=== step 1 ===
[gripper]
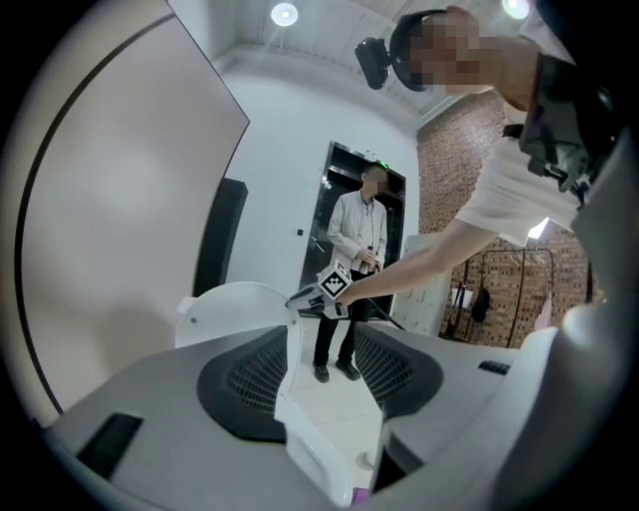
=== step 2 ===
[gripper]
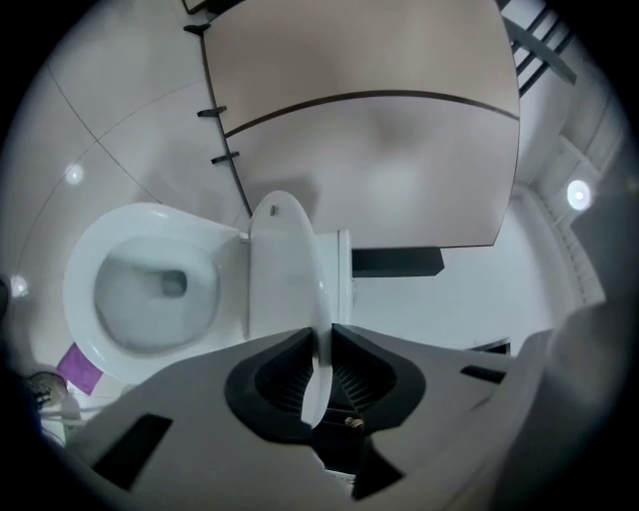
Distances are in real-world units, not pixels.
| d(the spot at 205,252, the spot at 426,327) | 2.14 meters |
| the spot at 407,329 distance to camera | 1.54 meters |
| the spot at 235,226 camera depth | 0.91 meters |
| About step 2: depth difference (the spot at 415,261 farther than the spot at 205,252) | 0.59 meters |
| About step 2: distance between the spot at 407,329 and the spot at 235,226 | 2.02 meters |
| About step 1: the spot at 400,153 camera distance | 3.12 meters |
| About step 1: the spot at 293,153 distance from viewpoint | 2.33 meters |
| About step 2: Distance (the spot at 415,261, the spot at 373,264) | 0.28 meters |
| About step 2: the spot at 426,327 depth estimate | 1.49 meters |
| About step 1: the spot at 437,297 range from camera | 2.07 meters |
